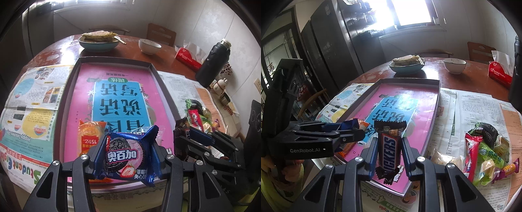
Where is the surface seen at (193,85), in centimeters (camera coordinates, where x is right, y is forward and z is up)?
(27.2, 35.2, 10.9)

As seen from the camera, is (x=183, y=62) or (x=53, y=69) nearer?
(x=53, y=69)

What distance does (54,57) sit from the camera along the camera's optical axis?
0.284m

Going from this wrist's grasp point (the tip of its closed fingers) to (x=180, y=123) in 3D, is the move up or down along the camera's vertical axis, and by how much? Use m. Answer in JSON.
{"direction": "up", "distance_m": 0.019}

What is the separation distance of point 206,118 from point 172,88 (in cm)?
14.8

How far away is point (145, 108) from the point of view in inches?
8.62

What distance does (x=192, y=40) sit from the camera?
75.8 cm

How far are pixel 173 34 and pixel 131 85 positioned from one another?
129.3 centimetres

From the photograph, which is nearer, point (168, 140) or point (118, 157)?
point (118, 157)

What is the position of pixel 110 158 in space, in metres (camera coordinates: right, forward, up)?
(-0.018, 0.090, -0.045)

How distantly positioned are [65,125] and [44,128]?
2.25 inches

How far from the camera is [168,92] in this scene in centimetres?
22.6

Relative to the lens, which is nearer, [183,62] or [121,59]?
[121,59]

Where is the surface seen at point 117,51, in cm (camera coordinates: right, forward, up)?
(-5.1, 38.4, 26.5)

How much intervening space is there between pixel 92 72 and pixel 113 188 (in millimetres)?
260

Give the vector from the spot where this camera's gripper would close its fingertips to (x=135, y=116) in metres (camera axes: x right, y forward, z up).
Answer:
(0.014, 0.071, 0.024)

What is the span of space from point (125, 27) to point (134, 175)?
138.7 cm

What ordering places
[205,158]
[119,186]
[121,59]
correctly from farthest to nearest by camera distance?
1. [121,59]
2. [119,186]
3. [205,158]

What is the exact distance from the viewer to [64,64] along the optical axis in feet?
0.879

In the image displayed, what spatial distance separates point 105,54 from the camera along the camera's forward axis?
34.8 cm

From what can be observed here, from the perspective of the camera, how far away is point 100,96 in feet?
0.685

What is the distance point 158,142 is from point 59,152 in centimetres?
17.5

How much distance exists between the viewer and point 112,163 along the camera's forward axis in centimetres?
8.7

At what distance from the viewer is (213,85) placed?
1.471 ft

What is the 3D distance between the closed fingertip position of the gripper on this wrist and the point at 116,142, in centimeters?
3.5

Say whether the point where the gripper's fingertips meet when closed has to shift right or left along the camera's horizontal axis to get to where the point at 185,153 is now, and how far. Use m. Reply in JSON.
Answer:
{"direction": "right", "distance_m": 0.077}

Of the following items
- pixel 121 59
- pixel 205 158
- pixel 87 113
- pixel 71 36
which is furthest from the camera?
pixel 71 36
